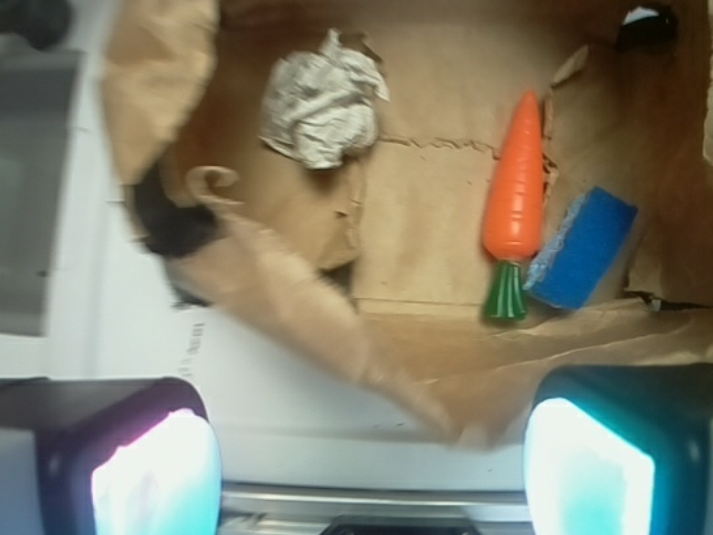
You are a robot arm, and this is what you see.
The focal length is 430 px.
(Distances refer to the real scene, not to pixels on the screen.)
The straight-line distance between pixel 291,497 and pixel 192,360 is 9.1 cm.
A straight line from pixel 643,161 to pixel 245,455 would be 27.6 cm long.
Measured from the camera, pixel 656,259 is 21.5 cm away.
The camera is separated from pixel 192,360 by 23.7 cm.
